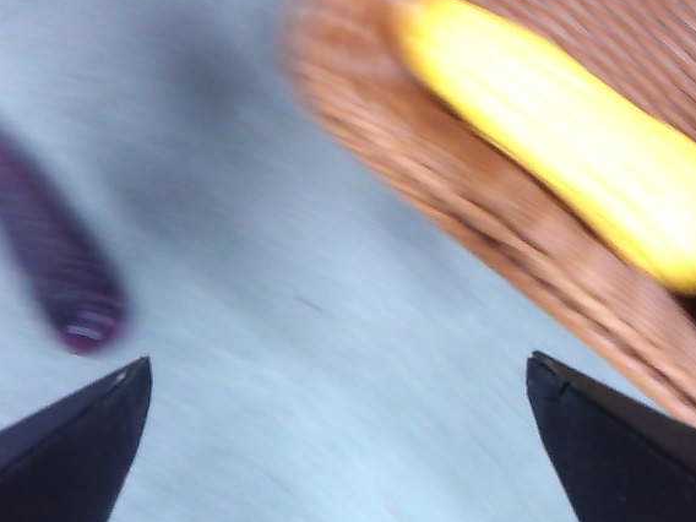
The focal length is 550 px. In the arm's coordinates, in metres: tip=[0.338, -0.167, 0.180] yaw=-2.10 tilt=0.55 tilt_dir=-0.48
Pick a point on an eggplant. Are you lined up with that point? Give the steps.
Eggplant: pixel (44, 248)
Going straight down, the gripper lands at: (352, 369)
Offset right in the image ≈ -0.146 m
Offset up in the image ≈ 0.059 m
Image right, in the arm's axes = (cos(yaw), sin(yaw)) = (cos(-2.10), sin(-2.10)) = (-0.505, -0.863)
Image up, in the arm's axes = (-sin(yaw), cos(yaw)) = (0.863, -0.505)
Move = offset right × image right + offset up × image up = -0.146 × (-0.505, -0.863) + 0.059 × (0.863, -0.505) = (0.125, 0.096) m
New position = tip + move = (0.338, -0.167) + (0.125, 0.096) = (0.463, -0.071) m
Distance to move = √(0.125² + 0.096²) = 0.158 m
Lined up (within 0.02 m)? 0.158 ≥ 0.02, so no
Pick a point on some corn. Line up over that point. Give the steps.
Corn: pixel (565, 137)
Going straight down, the gripper lands at: (352, 369)
Offset right in the image ≈ 0.082 m
Offset up in the image ≈ 0.085 m
Image right, in the arm's axes = (cos(yaw), sin(yaw)) = (cos(-2.10), sin(-2.10)) = (-0.505, -0.863)
Image up, in the arm's axes = (-sin(yaw), cos(yaw)) = (0.863, -0.505)
Move = offset right × image right + offset up × image up = 0.082 × (-0.505, -0.863) + 0.085 × (0.863, -0.505) = (0.032, -0.114) m
New position = tip + move = (0.338, -0.167) + (0.032, -0.114) = (0.370, -0.281) m
Distance to move = √(0.032² + (-0.114)²) = 0.118 m
Lined up before moving (within 0.02 m)? 0.118 ≥ 0.02, so no
